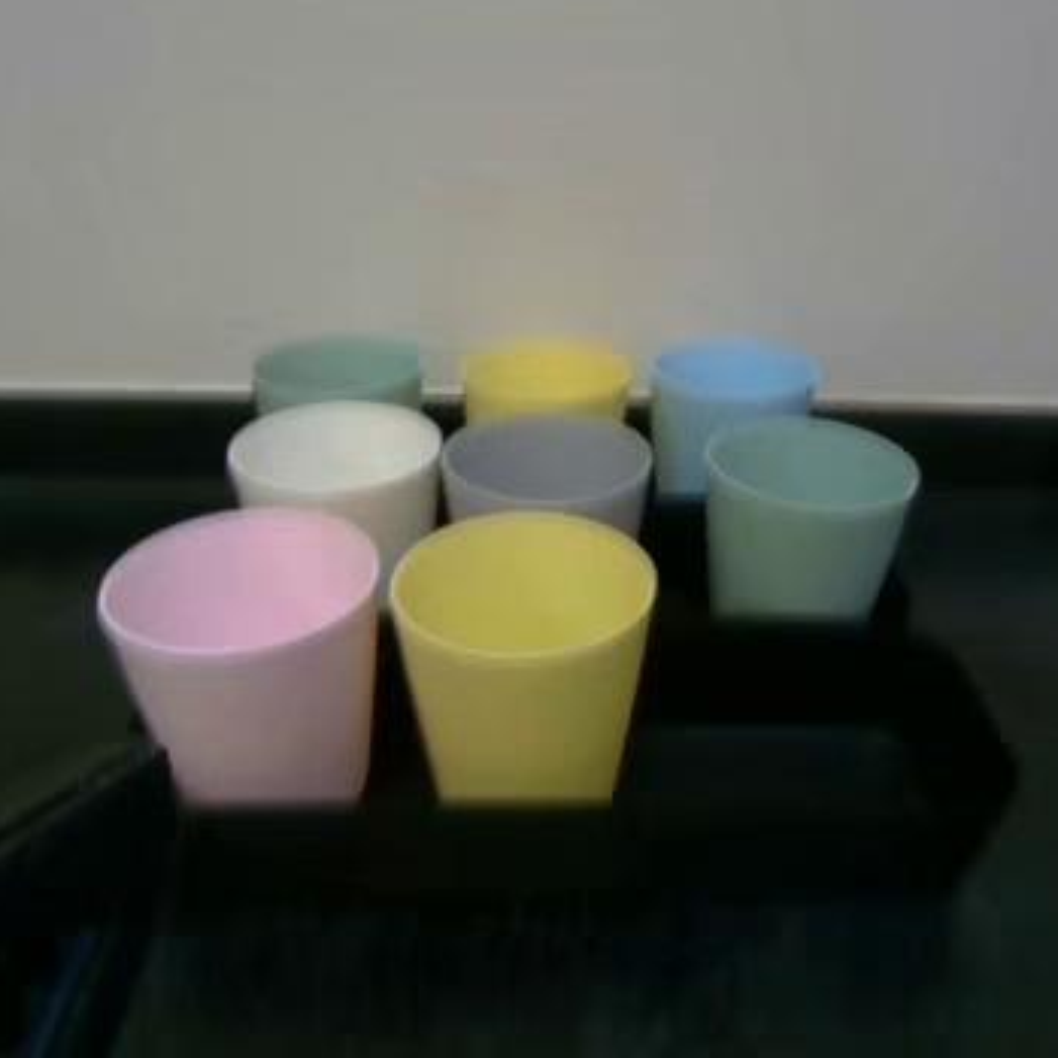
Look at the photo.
Which way, left or right, should the view swing so the shot moves off the pink cup near (x=237, y=601) and onto the pale green cup near (x=771, y=513)?
=> right
Which is horizontally closer to the image's left edge, the yellow cup near (x=522, y=589) or the white cup near (x=341, y=456)?
=> the white cup
If I nudge the white cup near (x=341, y=456) away from the pale green cup near (x=771, y=513), which way does it travel in the photo, right or left?
=> left
To pan the camera from the yellow cup near (x=522, y=589) toward the pink cup near (x=237, y=601), which way should it turn, left or right?
=> left
